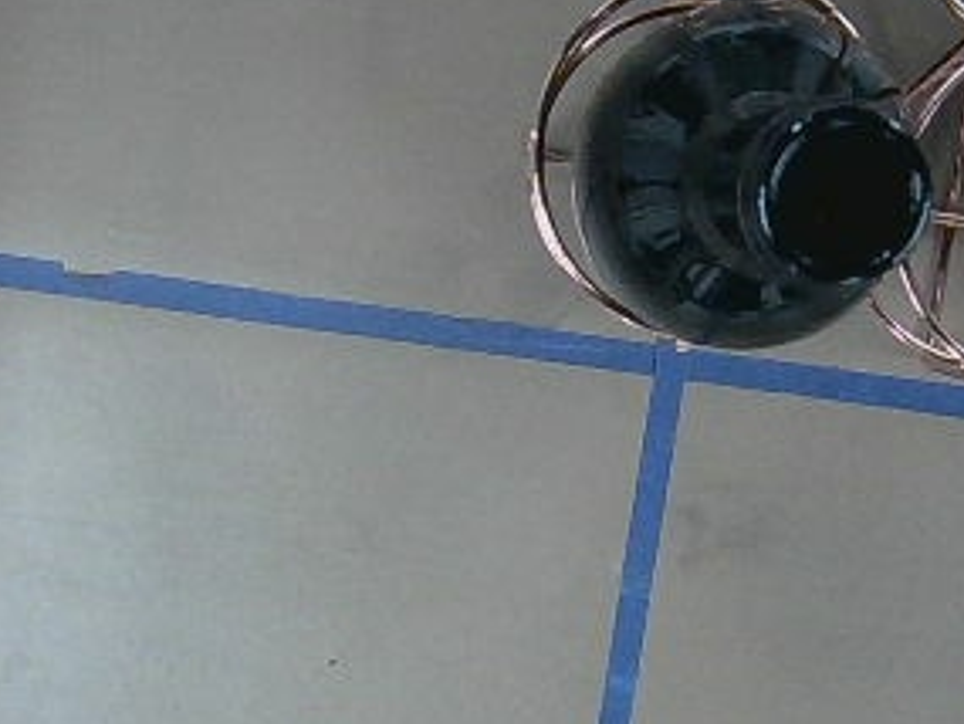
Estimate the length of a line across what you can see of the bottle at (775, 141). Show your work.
True size ≈ 6.9 cm
Edges: (625, 302), (861, 50)
Size in the image = √((861 - 625)² + (302 - 50)²) = 345 px
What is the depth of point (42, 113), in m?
0.475
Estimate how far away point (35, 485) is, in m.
0.492
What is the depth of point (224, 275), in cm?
48.3
